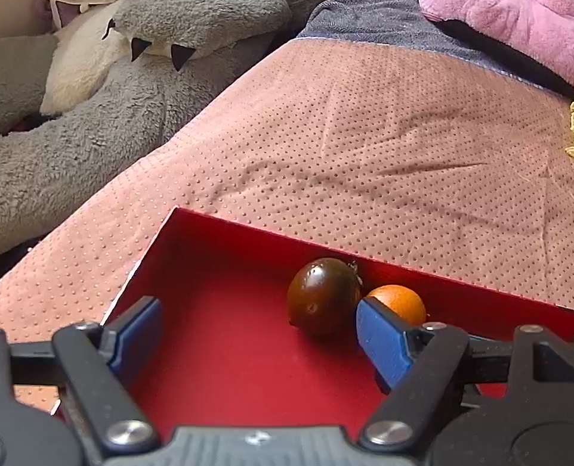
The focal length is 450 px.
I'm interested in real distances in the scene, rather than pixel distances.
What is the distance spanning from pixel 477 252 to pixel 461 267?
0.077 feet

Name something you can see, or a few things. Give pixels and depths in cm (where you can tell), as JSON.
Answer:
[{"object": "big grey plush animal", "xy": [15, 165], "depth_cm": 57.4}, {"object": "orange fruit", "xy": [397, 305]}, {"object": "tomato", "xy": [322, 296], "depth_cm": 21.3}, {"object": "pink plush rabbit", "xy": [534, 10], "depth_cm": 46.0}, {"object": "tray", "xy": [230, 260], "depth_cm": 25.0}]

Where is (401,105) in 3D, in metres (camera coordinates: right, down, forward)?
(0.106, -0.116, 0.386)

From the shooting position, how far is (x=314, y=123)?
35.7 centimetres

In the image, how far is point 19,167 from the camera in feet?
1.883

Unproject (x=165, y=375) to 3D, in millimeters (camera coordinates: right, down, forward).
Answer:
(-57, 70, 201)

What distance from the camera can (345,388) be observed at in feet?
0.703

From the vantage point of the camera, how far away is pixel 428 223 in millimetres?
307

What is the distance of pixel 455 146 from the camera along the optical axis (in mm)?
369

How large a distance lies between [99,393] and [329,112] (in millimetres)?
330

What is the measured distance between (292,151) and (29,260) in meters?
0.203

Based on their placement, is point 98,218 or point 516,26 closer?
point 98,218

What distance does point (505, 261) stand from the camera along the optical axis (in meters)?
0.296

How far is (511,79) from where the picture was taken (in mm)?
477

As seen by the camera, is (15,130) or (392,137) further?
(15,130)

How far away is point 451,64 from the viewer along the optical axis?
0.467 meters

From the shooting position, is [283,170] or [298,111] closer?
[283,170]

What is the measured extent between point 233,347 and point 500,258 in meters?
0.202
